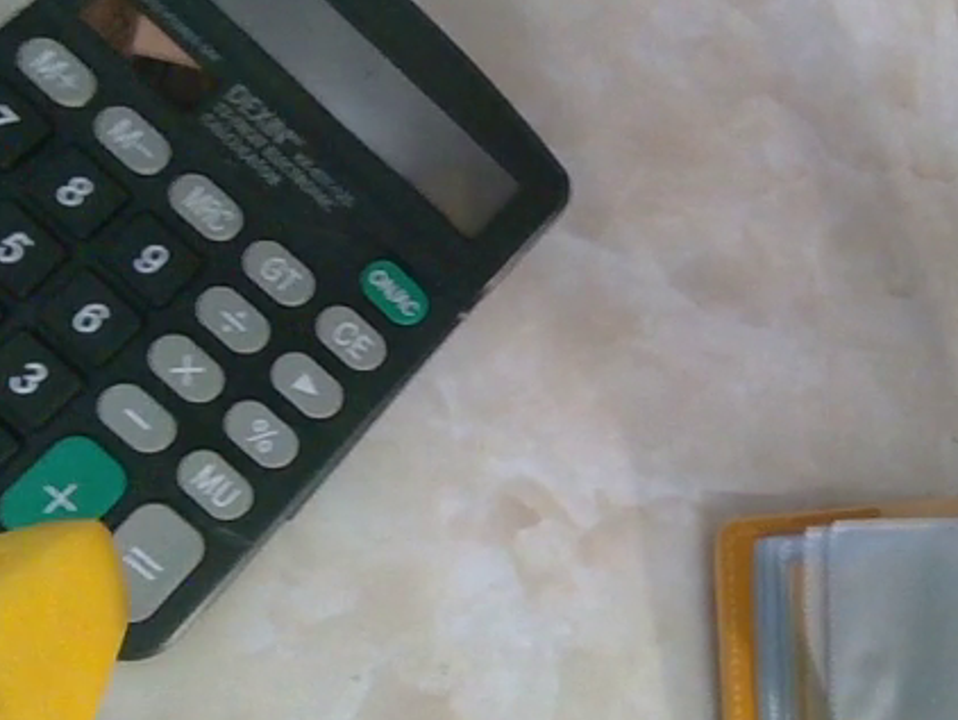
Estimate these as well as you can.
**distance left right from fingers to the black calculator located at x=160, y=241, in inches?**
3.4 inches left or so.

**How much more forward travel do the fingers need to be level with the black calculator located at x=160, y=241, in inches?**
4.1 inches ahead.

